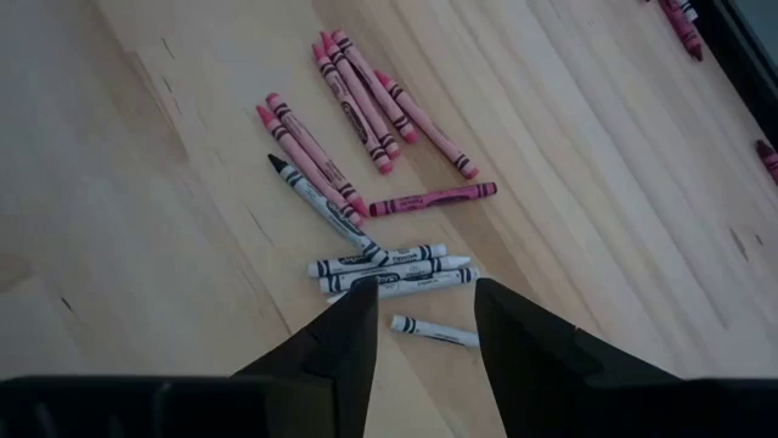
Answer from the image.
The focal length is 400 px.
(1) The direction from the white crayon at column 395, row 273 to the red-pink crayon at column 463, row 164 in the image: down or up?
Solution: Up.
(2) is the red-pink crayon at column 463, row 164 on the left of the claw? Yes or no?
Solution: No.
